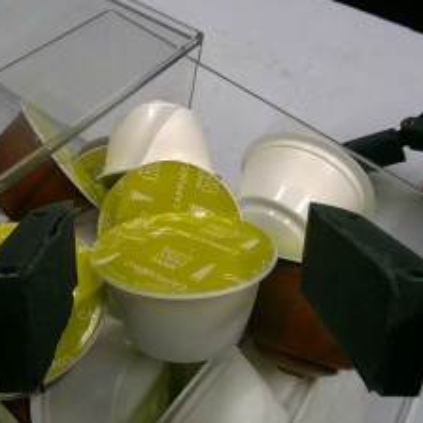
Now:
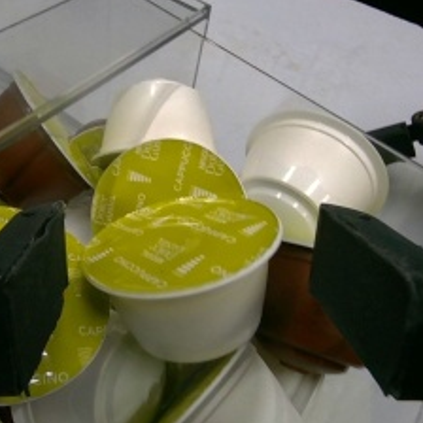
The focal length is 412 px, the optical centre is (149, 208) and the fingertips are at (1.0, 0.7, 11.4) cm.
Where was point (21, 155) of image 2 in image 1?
[31, 182]
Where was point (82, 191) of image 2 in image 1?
[87, 211]
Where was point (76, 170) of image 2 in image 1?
[82, 193]
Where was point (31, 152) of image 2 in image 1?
[40, 178]
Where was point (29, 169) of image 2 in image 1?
[38, 193]
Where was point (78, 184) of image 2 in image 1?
[83, 204]
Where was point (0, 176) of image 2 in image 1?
[13, 201]
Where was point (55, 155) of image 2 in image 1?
[62, 179]
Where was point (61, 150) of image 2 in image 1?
[68, 174]
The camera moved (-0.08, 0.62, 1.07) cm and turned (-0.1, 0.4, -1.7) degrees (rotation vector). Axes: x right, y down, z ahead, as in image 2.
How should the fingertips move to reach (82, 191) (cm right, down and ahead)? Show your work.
Match in image 1: (87, 211)
Lens distortion: small
Corrected for the turn = (87, 211) rotated by (0.1, -0.4, 1.7) degrees = (84, 208)
Shift in y = 208 − 191 = 17 px
Pixels from centre = 208 − 208 = 0 px
Depth = (focal length × move down − pixels from centre × move ahead) ÷ shift = (412 × 0.62 − 0 × 1.07) ÷ 17 = (255.44 − 0) ÷ 17 = 255.44 ÷ 17 = 15.0 cm
Right of the camera = (x − centre x) × depth ÷ focal length = (82 − 149) × 15.0 ÷ 412 = -2.4 cm
Down from the camera = (y − centre y) × depth ÷ focal length = (191 − 208) × 15.0 ÷ 412 = -0.6 cm
Offset = (right, down, depth) − fingertips = (-2.4, -0.6, 15.0) − (1.0, 0.7, 11.4) = (-3.4, -1.3, 3.6) cm
Between the fingers? no
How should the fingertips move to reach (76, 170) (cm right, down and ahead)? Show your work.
Match in image 1: (82, 193)
Lens distortion: small
Corrected for the turn = (82, 193) rotated by (0.1, -0.4, 1.7) degrees = (80, 190)
Shift in y = 190 − 170 = 20 px
Pixels from centre = 190 − 208 = -18 px
Depth = (focal length × move down − pixels from centre × move ahead) ÷ shift = (412 × 0.62 − (-18) × 1.07) ÷ 20 = (255.44 − (-19.26)) ÷ 20 = 274.7 ÷ 20 = 13.7 cm
Right of the camera = (x − centre x) × depth ÷ focal length = (76 − 149) × 13.7 ÷ 412 = -2.4 cm
Down from the camera = (y − centre y) × depth ÷ focal length = (170 − 208) × 13.7 ÷ 412 = -1.3 cm
Offset = (right, down, depth) − fingertips = (-2.4, -1.3, 13.7) − (1.0, 0.7, 11.4) = (-3.4, -2.0, 2.3) cm
Between the fingers? no
